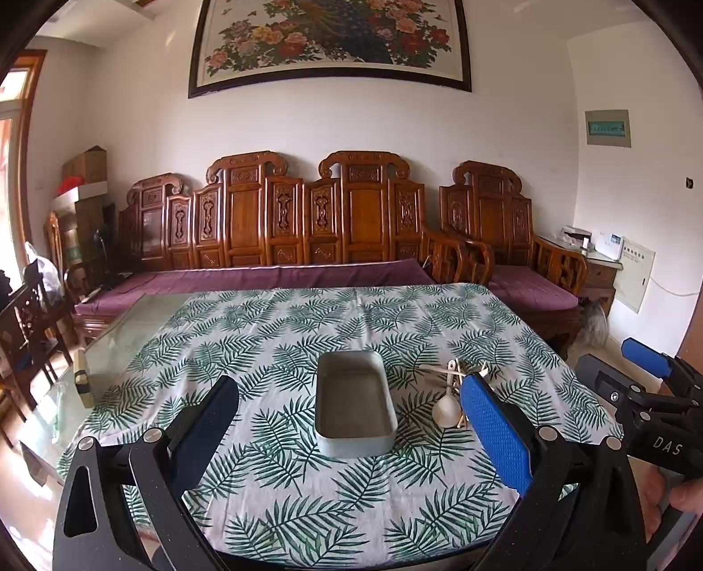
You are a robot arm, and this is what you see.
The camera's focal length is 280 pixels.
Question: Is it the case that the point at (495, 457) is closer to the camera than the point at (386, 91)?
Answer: yes

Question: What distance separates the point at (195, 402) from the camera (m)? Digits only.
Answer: 0.44

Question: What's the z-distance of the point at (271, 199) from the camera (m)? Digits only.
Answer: 1.50

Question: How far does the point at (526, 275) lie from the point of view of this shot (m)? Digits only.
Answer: 1.40

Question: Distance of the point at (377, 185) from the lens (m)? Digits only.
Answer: 1.51

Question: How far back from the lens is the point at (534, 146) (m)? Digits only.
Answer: 1.47

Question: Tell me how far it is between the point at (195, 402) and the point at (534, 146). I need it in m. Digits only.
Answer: 2.28

